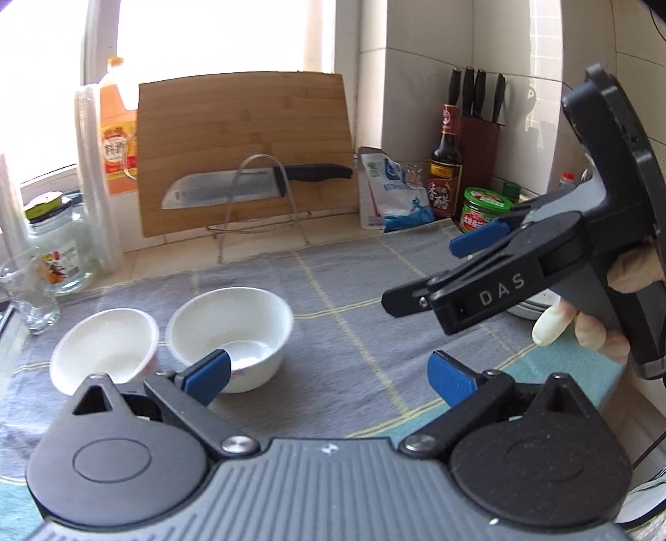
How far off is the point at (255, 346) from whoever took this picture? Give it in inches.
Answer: approximately 11.4 in
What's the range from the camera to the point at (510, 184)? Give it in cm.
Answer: approximately 53.0 cm
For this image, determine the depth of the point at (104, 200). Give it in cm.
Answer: approximately 36.7 cm
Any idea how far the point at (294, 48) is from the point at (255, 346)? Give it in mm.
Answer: approximately 617 mm
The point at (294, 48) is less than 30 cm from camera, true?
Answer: no
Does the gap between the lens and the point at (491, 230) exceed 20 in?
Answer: no
